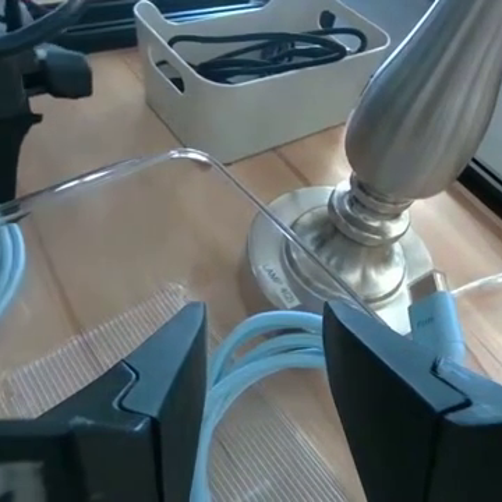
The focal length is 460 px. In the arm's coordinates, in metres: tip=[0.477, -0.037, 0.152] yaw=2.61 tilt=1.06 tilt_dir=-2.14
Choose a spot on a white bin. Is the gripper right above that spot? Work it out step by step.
White bin: at (232, 120)
Going straight down, the gripper lands at: (229, 486)
Offset right in the image ≈ -0.005 m
Offset up in the image ≈ 0.241 m
Image right, in the arm's axes = (cos(yaw), sin(yaw)) = (cos(2.61), sin(2.61)) = (-0.862, 0.507)
Image up, in the arm's axes = (-sin(yaw), cos(yaw)) = (-0.507, -0.862)
Move = offset right * image right + offset up * image up = -0.005 * (-0.862, 0.507) + 0.241 * (-0.507, -0.862) = (-0.118, -0.210) m
Target = tip + move = (0.477, -0.037) + (-0.118, -0.210) = (0.359, -0.247) m
Distance to move = sqrt((-0.118)^2 + (-0.210)^2) = 0.241 m
Lined up (within 0.02 m)? 0.241 >= 0.02, so no
